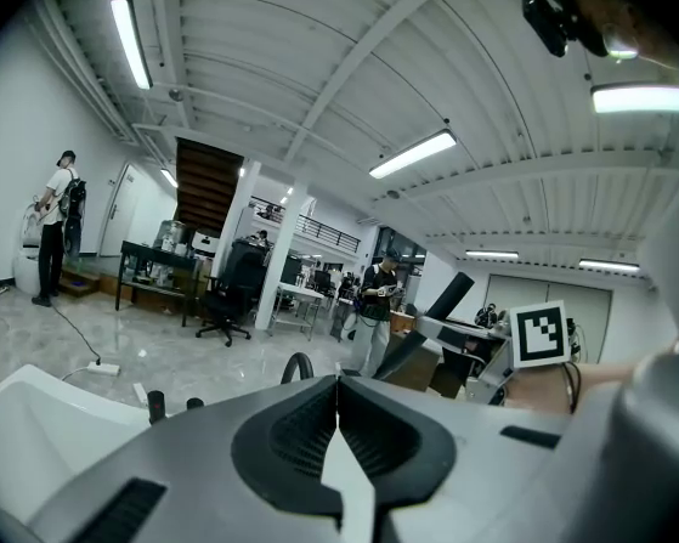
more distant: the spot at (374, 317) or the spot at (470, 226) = the spot at (470, 226)
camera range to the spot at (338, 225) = 5.7 m
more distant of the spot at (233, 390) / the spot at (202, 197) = the spot at (202, 197)
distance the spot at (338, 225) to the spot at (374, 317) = 4.3 m
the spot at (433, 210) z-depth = 3.4 m
